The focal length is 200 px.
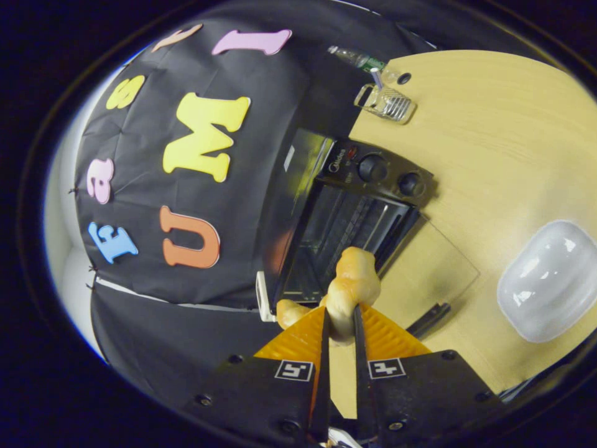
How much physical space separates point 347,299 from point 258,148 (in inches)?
26.99

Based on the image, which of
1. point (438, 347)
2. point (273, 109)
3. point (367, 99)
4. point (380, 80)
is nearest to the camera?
point (438, 347)

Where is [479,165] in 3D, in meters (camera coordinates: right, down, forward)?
(0.254, -0.103, 0.186)

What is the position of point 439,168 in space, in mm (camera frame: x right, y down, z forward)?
(231, -110, 260)

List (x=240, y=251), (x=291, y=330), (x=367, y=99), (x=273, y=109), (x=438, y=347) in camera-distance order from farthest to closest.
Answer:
(x=240, y=251), (x=273, y=109), (x=367, y=99), (x=438, y=347), (x=291, y=330)

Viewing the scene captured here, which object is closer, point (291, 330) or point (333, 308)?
point (291, 330)

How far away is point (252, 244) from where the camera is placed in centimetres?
83.5

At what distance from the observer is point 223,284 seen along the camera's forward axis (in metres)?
0.851

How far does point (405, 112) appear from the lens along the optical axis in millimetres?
316

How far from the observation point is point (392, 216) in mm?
290

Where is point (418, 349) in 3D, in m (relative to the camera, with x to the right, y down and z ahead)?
(0.054, 0.070, 0.064)

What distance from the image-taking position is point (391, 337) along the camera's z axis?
0.081 meters

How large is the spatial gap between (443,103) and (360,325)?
0.432 metres

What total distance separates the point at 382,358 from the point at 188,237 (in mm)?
894

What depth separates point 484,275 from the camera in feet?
0.540

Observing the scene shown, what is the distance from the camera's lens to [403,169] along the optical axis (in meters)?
0.233

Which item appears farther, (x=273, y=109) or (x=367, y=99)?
(x=273, y=109)

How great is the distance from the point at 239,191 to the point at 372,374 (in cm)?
76.7

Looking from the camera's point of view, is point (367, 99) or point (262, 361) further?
point (367, 99)

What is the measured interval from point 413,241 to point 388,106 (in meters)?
0.324

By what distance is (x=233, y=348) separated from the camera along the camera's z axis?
2.570 ft

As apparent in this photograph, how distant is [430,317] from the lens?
0.179 metres

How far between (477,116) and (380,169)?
0.223 meters
